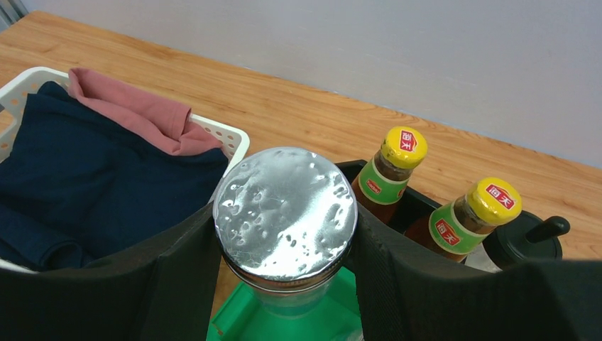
How much is the width of the pink cloth near column 151, row 115? Measure in inches.
2 inches
I need the width of the silver-lidded shaker near column 285, row 206. Measure in inches.
2 inches
How long is the pink cloth near column 151, row 115, as best you can tell? Measure in inches.
7 inches
What's the depth of the navy cloth near column 101, row 190 in this frame? Measure in inches.
13 inches
Distance, the white basket near column 23, row 85 to the navy cloth near column 101, row 190? Measure in inches.
7 inches
